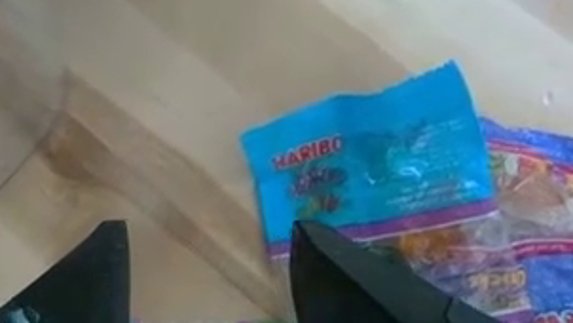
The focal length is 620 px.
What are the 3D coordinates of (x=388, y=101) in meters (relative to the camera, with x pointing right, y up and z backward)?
(0.029, 0.018, -0.196)

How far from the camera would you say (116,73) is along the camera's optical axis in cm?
21.1

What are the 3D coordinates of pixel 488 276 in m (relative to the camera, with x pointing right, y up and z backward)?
(0.058, -0.034, -0.198)

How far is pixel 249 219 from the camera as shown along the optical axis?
208mm

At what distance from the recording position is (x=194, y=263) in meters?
0.203

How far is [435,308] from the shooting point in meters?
0.078

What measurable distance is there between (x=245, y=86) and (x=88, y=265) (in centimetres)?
14.1

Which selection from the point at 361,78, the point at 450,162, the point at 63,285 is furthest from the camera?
the point at 361,78

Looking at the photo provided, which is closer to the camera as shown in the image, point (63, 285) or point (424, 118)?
point (63, 285)

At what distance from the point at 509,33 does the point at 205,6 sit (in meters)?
0.106

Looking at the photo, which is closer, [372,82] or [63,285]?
[63,285]

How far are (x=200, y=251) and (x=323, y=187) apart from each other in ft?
0.149

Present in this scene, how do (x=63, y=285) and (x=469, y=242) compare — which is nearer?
(x=63, y=285)

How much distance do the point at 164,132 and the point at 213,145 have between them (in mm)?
18

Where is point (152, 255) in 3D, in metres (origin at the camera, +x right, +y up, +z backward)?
(-0.045, -0.031, -0.202)

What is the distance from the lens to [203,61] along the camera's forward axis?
0.708 feet

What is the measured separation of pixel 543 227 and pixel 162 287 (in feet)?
0.391

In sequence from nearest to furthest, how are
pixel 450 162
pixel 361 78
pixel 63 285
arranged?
pixel 63 285, pixel 450 162, pixel 361 78

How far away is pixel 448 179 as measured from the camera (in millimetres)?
192

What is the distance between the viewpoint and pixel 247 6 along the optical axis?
221 millimetres

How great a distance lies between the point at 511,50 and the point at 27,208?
17.5 cm

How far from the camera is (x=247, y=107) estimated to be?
215mm

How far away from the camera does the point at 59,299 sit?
7.0 cm
